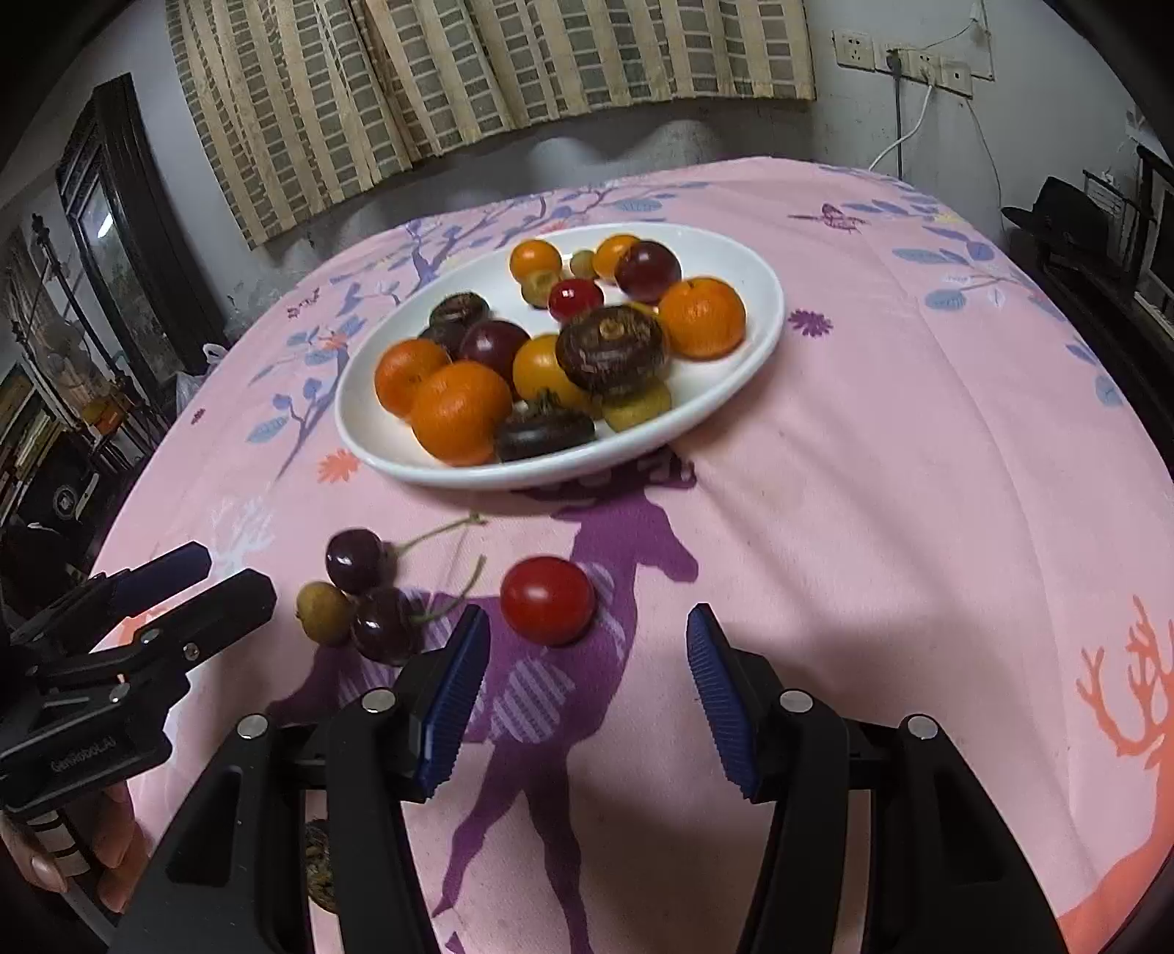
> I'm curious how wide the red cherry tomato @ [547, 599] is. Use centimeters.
3 cm
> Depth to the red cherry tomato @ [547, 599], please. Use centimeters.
14 cm
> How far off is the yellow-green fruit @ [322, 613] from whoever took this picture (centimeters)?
16 cm
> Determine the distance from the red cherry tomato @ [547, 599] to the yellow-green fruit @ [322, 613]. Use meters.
0.10 m
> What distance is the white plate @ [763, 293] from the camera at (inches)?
8 in
